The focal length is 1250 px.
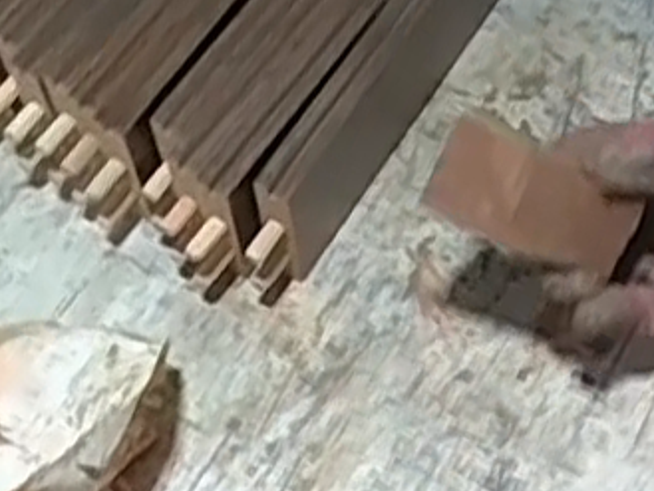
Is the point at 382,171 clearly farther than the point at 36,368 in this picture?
Yes

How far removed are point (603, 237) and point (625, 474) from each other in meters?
0.100

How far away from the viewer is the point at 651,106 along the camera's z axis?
0.557 metres

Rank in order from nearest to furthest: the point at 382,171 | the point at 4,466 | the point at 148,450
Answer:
the point at 4,466
the point at 148,450
the point at 382,171

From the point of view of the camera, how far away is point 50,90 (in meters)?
0.509

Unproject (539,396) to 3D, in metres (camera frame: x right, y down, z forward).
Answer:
(0.084, 0.059, 0.489)

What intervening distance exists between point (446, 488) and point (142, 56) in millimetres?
208

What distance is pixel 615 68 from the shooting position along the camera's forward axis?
22.39 inches

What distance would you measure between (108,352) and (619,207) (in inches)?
7.45

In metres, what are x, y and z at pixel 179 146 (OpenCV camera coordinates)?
(-0.056, -0.038, 0.483)

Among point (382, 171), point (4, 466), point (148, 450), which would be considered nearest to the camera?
point (4, 466)

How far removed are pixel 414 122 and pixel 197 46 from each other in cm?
11.1

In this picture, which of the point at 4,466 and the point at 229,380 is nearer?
the point at 4,466

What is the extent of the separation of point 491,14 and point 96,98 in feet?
0.661

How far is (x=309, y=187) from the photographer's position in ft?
1.583

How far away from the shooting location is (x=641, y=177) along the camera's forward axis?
1.349 feet

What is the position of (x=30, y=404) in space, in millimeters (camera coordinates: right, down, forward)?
(-106, 57, 449)

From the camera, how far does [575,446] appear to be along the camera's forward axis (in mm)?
476

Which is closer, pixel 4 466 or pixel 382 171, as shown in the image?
pixel 4 466

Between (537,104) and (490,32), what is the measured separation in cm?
4.8

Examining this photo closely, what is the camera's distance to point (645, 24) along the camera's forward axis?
1.924ft

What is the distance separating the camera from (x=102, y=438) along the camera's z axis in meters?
0.414

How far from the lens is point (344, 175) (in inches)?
20.16
